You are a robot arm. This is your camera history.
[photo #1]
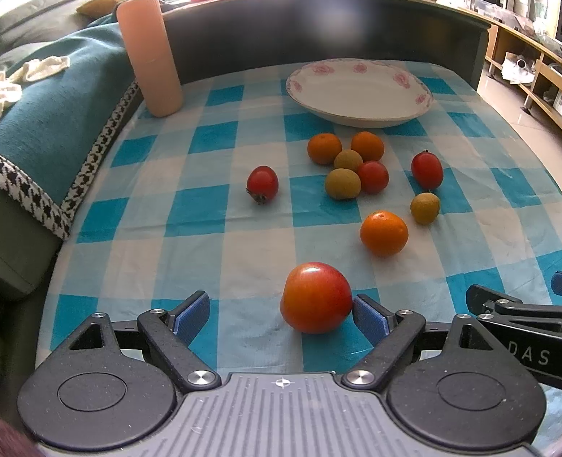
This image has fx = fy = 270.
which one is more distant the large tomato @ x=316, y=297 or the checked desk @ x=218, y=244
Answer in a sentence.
The checked desk is the more distant one.

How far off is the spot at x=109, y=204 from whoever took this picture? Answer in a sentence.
Its depth is about 25.2 centimetres.

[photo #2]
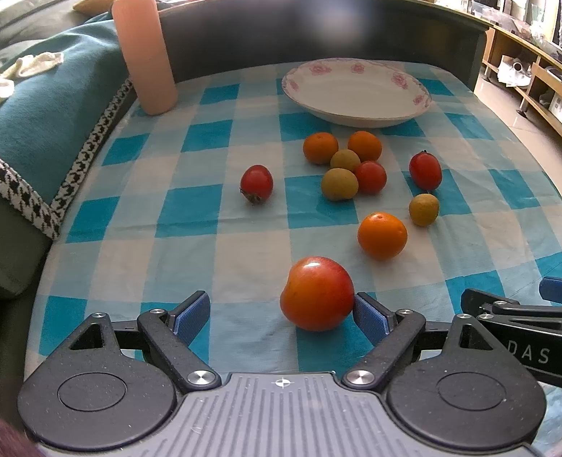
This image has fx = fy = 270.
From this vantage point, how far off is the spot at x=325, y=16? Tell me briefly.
Depth: 32.4 centimetres.

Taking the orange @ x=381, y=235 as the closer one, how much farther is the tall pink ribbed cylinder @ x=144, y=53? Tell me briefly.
Estimated 9.2 centimetres.

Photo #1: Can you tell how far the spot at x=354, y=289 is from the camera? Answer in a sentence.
The depth is 18.0 centimetres.

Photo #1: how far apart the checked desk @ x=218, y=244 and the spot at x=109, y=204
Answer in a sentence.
They're about 14.8 centimetres apart.

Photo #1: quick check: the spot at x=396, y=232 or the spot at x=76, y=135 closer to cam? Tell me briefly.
Closer: the spot at x=396, y=232

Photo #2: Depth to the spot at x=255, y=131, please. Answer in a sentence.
I'd say 29.1 centimetres.

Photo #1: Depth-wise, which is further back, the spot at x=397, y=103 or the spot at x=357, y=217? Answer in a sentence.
That would be the spot at x=397, y=103.

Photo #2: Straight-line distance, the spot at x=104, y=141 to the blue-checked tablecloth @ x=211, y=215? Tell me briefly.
Looks like 23.3 centimetres.

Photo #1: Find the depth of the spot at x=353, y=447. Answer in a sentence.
It's roughly 3.7 centimetres from the lens.

